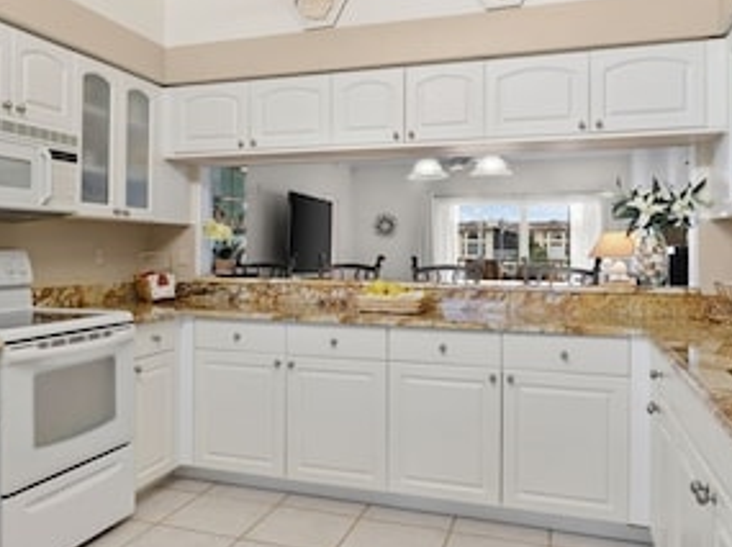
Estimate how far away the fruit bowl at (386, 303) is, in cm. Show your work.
Endpoints: (355, 304), (424, 302)
Real size ≈ 34.3 cm
Size in the image = √((424 − 355)² + (304 − 302)²) = 69 px
Focal length ≈ 680 px
Distance = focal length × real size ÷ size in the image = 680 × 34.3 ÷ 69 = 338.0 cm
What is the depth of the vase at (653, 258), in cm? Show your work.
Endpoints: (650, 231), (650, 285)
Real size ≈ 24.9 cm
Size in the image = 285 − 231 = 54 px
Distance = focal length × real size ÷ size in the image = 680 × 24.9 ÷ 54 = 313.6 cm
